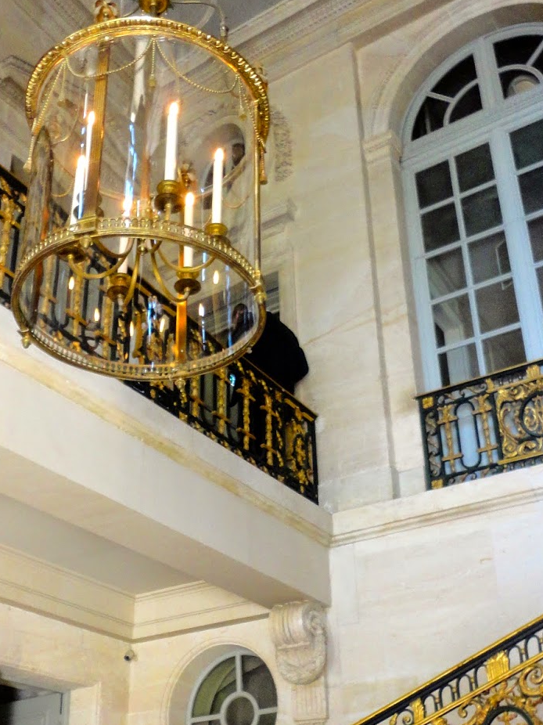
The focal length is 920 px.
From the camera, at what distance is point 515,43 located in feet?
25.6

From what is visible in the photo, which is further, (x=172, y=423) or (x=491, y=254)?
(x=491, y=254)

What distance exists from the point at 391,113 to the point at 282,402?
2.93m

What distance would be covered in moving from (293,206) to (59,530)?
144 inches

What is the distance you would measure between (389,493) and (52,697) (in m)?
2.63

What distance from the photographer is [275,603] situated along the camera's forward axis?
564 cm

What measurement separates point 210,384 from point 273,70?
3.89m

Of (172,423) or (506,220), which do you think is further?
(506,220)

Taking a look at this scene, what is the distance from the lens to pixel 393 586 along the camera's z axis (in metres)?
5.60

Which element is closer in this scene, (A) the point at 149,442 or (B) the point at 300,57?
(A) the point at 149,442

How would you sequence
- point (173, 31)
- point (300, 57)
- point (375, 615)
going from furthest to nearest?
point (300, 57) → point (375, 615) → point (173, 31)

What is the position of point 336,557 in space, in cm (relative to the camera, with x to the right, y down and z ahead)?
(42, 127, 588)

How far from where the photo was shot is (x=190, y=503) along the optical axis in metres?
4.68

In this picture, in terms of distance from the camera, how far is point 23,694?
5974 millimetres

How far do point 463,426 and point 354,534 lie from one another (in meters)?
1.07

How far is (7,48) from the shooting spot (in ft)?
25.1

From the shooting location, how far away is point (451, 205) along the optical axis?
7368 mm

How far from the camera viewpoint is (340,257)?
23.7ft

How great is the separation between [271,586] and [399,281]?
272cm

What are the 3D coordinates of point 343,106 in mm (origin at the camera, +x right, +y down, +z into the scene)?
(598, -2109, 7937)

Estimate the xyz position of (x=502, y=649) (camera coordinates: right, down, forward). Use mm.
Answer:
(918, 1137, 3569)

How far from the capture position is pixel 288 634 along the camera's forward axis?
18.3 feet

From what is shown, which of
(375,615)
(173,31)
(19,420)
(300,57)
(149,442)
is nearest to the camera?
(173,31)
